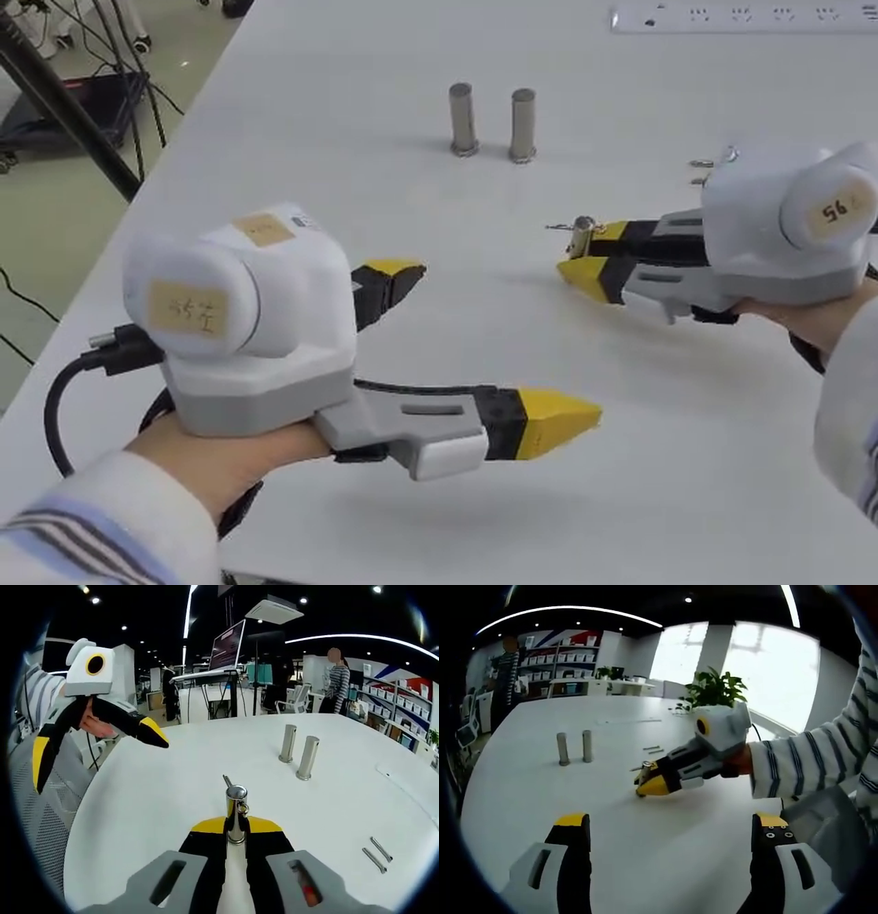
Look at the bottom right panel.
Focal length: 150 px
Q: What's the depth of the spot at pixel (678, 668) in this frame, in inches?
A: 128.5 inches
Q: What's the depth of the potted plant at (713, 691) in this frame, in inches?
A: 32.6 inches
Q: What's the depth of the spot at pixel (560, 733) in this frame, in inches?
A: 8.7 inches
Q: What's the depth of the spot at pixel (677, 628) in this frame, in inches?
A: 117.6 inches
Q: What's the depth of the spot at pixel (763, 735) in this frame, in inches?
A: 43.9 inches
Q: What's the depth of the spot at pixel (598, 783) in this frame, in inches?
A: 9.2 inches
